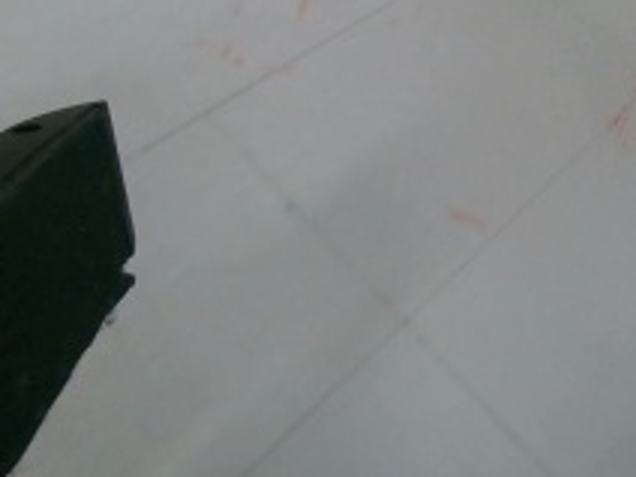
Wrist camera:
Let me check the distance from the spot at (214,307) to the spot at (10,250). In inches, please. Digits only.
4.8

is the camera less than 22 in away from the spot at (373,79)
yes

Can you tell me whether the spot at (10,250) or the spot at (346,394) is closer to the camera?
spot at (10,250)

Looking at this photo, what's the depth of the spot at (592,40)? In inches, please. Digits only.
9.8

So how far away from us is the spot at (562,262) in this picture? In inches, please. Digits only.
8.1

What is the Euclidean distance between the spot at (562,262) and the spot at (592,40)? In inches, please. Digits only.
4.1

